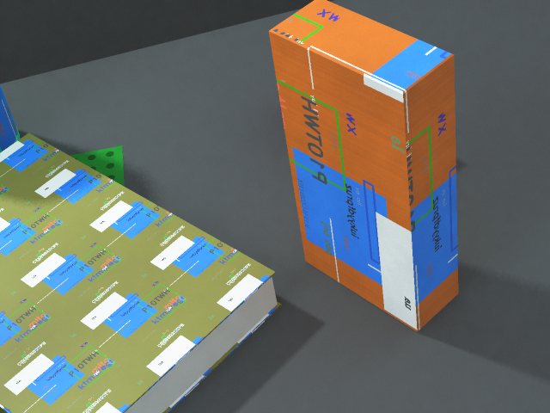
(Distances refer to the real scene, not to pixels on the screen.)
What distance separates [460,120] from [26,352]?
32.8cm

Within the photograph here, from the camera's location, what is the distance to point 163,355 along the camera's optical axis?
1.869 ft

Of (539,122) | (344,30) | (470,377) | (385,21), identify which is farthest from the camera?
(385,21)

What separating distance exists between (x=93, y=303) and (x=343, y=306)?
144 millimetres

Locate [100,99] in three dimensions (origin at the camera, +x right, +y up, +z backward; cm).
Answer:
(-13.1, 8.0, -79.5)

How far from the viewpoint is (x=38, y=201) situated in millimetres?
675

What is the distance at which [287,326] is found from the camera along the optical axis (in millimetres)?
611

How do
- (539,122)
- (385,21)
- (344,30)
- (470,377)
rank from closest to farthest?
(344,30)
(470,377)
(539,122)
(385,21)

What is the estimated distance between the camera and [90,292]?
0.61 metres

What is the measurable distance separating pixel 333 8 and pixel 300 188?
0.360ft

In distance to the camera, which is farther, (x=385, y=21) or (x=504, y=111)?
(x=385, y=21)

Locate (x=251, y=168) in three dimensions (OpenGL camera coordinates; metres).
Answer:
(-0.016, 0.026, -0.716)

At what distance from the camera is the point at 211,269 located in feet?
2.00

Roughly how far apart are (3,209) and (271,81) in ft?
0.73

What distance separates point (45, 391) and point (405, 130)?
23.5cm

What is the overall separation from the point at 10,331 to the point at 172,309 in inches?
3.62

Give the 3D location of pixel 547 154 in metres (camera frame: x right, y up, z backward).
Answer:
(0.177, 0.034, -0.688)

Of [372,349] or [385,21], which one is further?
[385,21]

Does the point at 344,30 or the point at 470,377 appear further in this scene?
the point at 470,377

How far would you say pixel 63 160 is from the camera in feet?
2.30

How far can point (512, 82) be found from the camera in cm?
74.6

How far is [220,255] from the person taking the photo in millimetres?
618

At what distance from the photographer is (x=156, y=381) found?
0.56m
